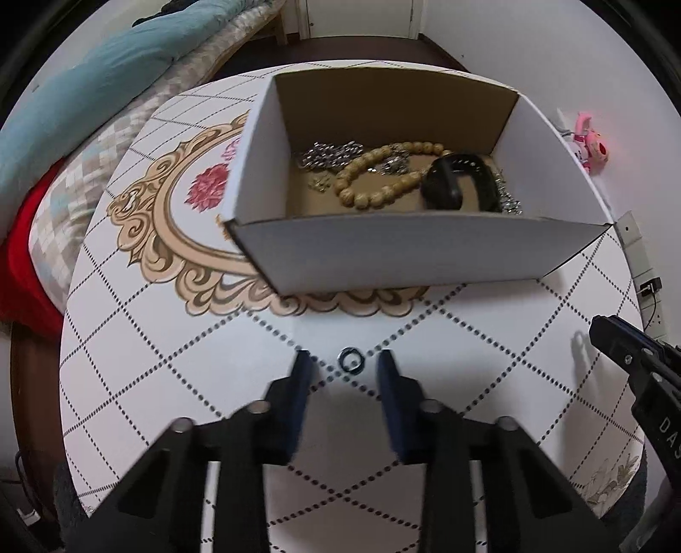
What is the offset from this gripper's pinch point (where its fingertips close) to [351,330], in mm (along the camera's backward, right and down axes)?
(-3, 5, -14)

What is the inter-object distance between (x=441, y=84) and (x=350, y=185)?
9.7cm

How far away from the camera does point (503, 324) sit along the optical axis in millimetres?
132

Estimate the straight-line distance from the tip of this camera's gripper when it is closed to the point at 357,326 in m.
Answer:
0.018

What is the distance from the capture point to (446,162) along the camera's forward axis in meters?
0.129

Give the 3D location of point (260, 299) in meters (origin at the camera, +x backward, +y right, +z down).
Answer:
(-0.141, -0.046, 0.006)

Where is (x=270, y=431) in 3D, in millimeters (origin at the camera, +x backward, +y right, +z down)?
(-71, -23, 44)

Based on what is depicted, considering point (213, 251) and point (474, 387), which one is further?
point (213, 251)

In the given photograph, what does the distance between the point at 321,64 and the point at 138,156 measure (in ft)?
0.832

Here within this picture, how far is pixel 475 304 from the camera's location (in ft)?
0.449

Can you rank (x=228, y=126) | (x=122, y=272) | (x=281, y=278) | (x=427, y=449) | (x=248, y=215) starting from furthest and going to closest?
1. (x=228, y=126)
2. (x=122, y=272)
3. (x=281, y=278)
4. (x=248, y=215)
5. (x=427, y=449)

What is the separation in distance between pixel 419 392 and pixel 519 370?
0.084m

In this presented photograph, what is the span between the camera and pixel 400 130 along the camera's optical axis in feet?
0.529

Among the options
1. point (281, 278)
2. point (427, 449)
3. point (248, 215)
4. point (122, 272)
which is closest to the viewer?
point (427, 449)

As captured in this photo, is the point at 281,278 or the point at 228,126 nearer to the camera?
the point at 281,278

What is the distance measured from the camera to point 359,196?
15.2 cm

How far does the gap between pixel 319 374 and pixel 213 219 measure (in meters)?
0.124

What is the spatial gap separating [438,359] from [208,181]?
8.01 inches

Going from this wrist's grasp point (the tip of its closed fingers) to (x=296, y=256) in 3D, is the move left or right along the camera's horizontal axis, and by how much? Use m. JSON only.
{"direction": "left", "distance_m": 0.017}

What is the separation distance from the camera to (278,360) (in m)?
0.129

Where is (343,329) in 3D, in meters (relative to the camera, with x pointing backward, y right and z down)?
(-0.134, 0.001, 0.021)

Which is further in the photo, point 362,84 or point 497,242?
point 362,84

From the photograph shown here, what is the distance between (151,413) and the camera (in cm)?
11.6

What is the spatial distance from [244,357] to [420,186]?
152 millimetres

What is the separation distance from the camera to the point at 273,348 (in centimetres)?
13.1

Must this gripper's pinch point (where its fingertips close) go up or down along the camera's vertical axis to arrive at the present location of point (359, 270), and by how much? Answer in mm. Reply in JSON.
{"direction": "up", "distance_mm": 43}

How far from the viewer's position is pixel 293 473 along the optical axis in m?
0.108
